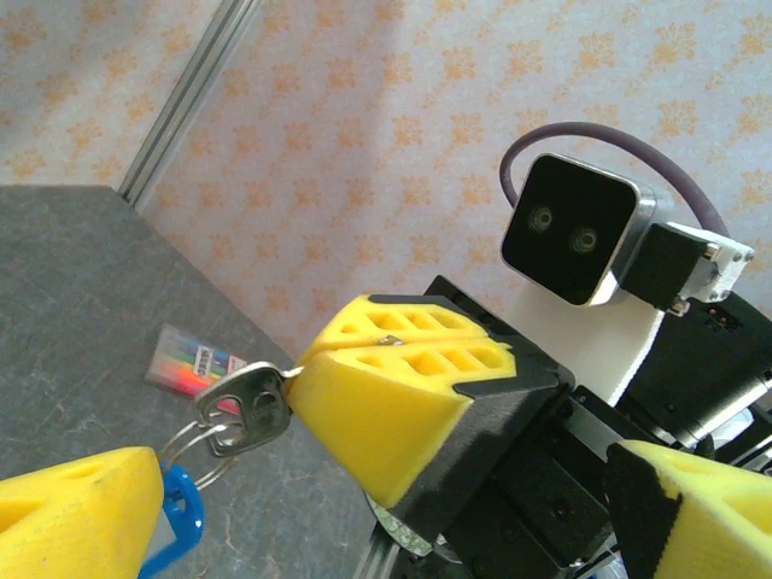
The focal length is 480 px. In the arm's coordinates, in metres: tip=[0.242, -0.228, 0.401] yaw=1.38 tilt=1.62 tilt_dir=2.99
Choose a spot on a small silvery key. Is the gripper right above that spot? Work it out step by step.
Small silvery key: at (247, 404)
Going straight down, the gripper lands: below the image
Gap right in the image ~ -0.026 m
Gap up in the image ~ 0.014 m
Image right, in the arm's axes = (cos(yaw), sin(yaw)) = (cos(1.38), sin(1.38)) = (0.190, 0.982)
Image up, in the arm's axes = (-sin(yaw), cos(yaw)) = (-0.982, 0.190)
Move = gap right * image right + gap up * image up = -0.026 * (0.190, 0.982) + 0.014 * (-0.982, 0.190) = (-0.019, -0.023) m
New position = tip + move = (0.242, -0.228) + (-0.019, -0.023) = (0.223, -0.251) m
Distance to move = sqrt((-0.019)**2 + (-0.023)**2) = 0.030 m
Lined up (within 0.02 m)? 0.030 >= 0.02, so no
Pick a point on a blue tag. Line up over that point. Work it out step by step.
Blue tag: at (179, 522)
Going straight down, the gripper lands: below the image
Gap right in the image ~ -0.025 m
Gap up in the image ~ 0.000 m
Image right, in the arm's axes = (cos(yaw), sin(yaw)) = (cos(1.38), sin(1.38)) = (0.190, 0.982)
Image up, in the arm's axes = (-sin(yaw), cos(yaw)) = (-0.982, 0.190)
Move = gap right * image right + gap up * image up = -0.025 * (0.190, 0.982) + 0.000 * (-0.982, 0.190) = (-0.005, -0.025) m
New position = tip + move = (0.242, -0.228) + (-0.005, -0.025) = (0.237, -0.253) m
Distance to move = sqrt((-0.005)**2 + (-0.025)**2) = 0.025 m
Lined up to begin with (within 0.02 m)? 0.025 >= 0.02, so no
